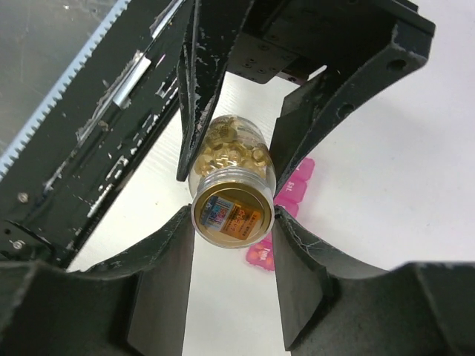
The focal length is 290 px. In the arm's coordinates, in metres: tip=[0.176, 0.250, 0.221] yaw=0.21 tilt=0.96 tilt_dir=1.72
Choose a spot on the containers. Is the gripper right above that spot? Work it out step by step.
Containers: at (293, 186)
Going straight down, the gripper lands at: (233, 211)
Offset right in the picture ≈ 0.087 m
Offset up in the picture ≈ 0.021 m
Picture right, in the arm's axes = (cos(yaw), sin(yaw)) = (cos(0.21), sin(0.21)) = (0.978, 0.208)
Picture up, in the arm's axes = (-sin(yaw), cos(yaw)) = (-0.208, 0.978)
Move = offset right · picture right + offset up · picture up = 0.087 · (0.978, 0.208) + 0.021 · (-0.208, 0.978) = (0.081, 0.039) m
Goal = tip + move = (0.176, 0.250) + (0.081, 0.039) = (0.257, 0.289) m
Distance to move = √(0.081² + 0.039²) = 0.090 m
Lined up (within 0.02 m)? 0.090 ≥ 0.02, so no
